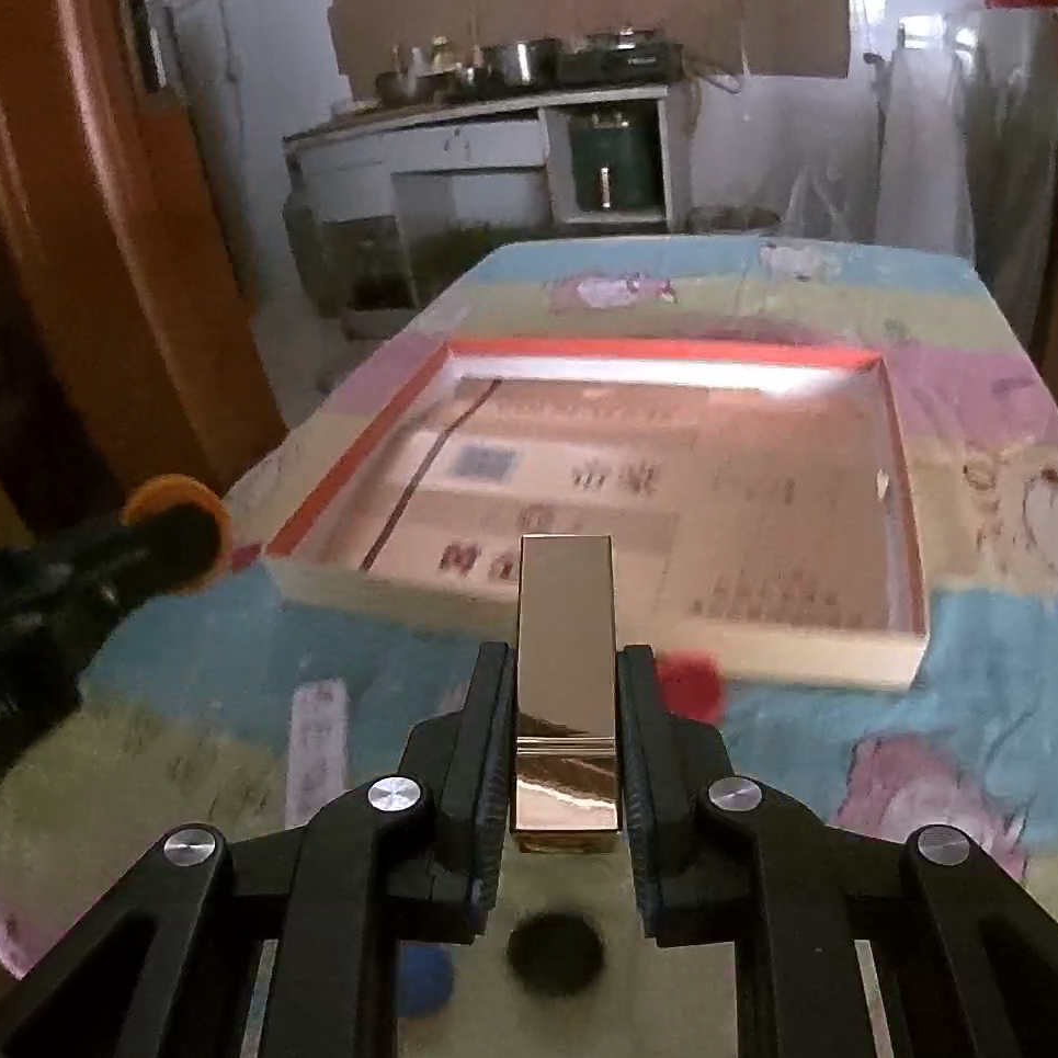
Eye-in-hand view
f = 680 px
If I'm looking through this camera, how far away is the gold bar at (x=568, y=769), in millimeters?
101
Before I do anything, I need to know how wide the gold bar at (x=568, y=769) is. I need it in millimeters.
16
